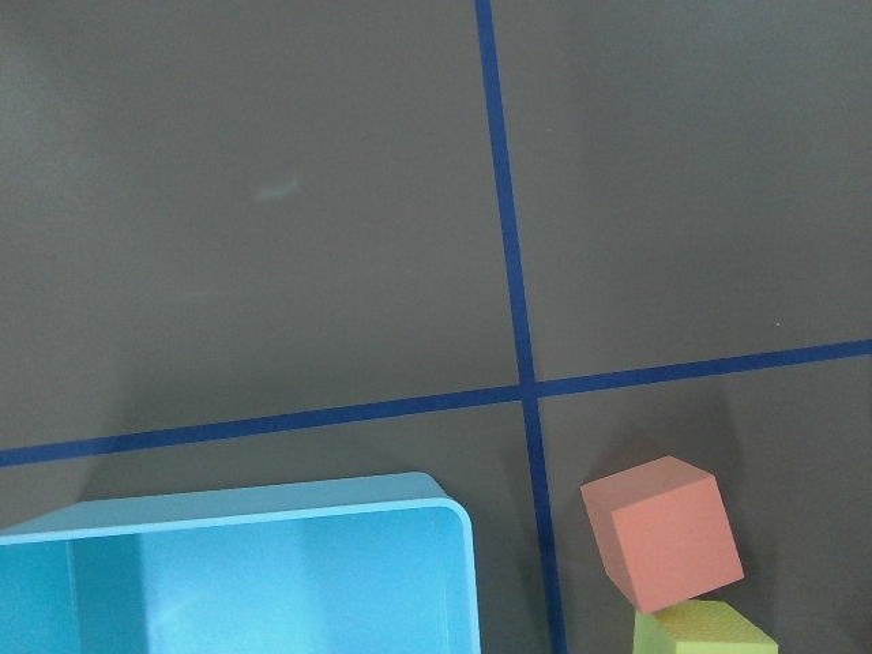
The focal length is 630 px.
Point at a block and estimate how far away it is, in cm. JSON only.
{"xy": [658, 514], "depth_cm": 35.4}
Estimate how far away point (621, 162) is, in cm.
41.2
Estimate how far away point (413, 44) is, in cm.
40.3
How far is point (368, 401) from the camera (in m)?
0.401
